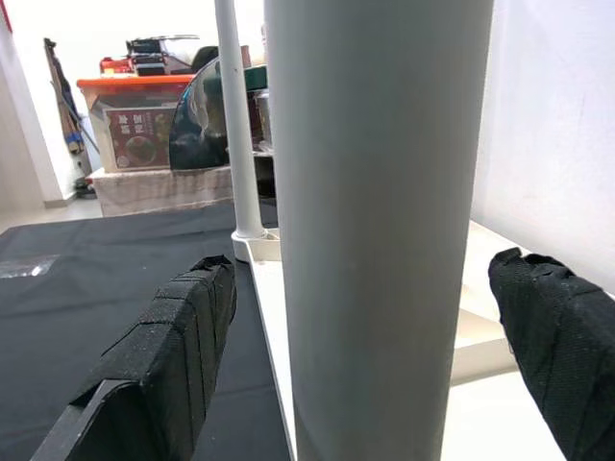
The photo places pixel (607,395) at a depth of 6 centimeters.
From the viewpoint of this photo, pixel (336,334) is 7 centimeters away.
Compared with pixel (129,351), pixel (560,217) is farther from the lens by 43 centimeters.
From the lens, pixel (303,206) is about 7 centimeters away.
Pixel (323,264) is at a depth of 7 centimeters.
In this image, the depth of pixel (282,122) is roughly 6 centimeters.
